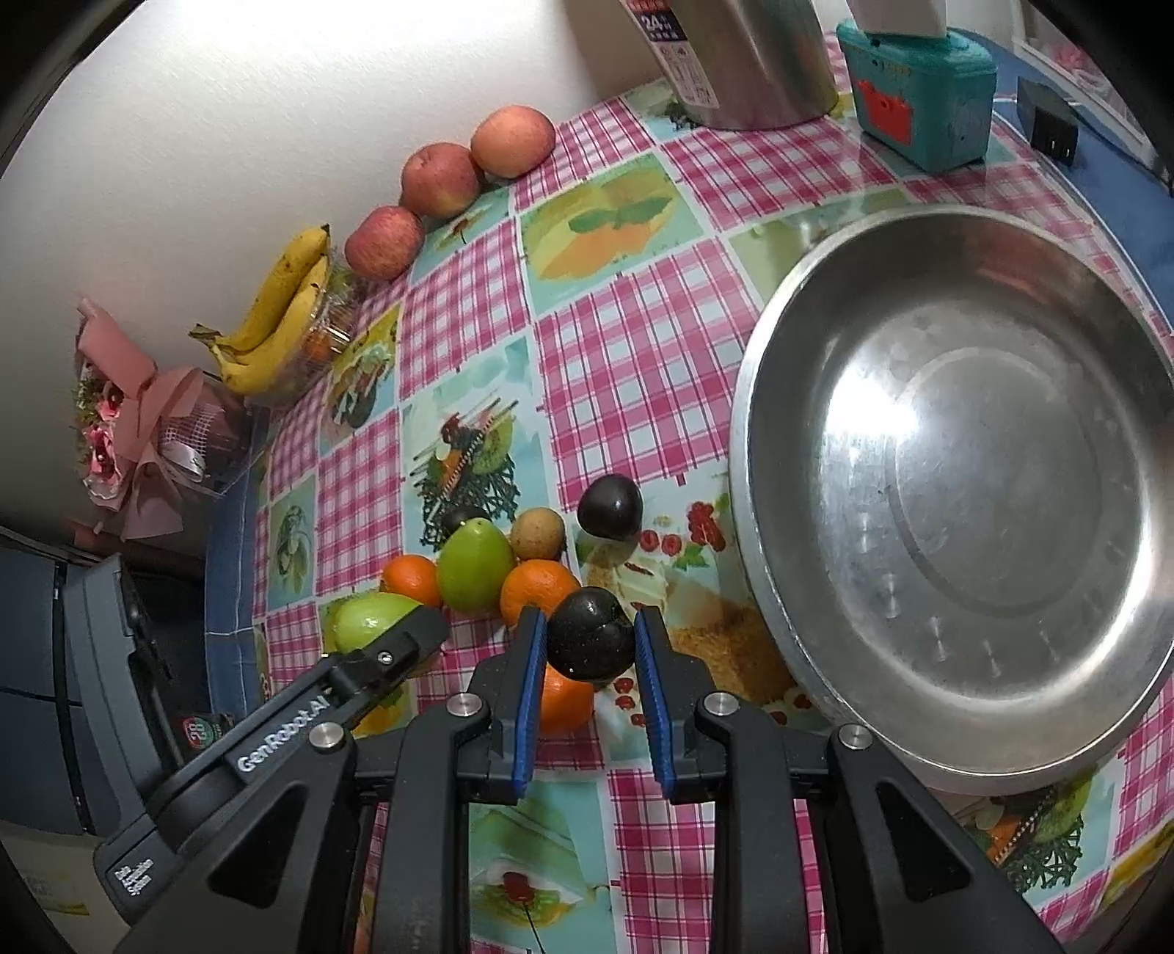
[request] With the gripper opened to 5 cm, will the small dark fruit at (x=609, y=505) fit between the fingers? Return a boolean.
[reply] True
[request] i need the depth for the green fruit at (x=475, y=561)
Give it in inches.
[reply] About 7.8 in
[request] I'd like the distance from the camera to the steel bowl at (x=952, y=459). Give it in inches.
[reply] About 5.4 in
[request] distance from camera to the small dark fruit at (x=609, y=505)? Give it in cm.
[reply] About 18.7 cm
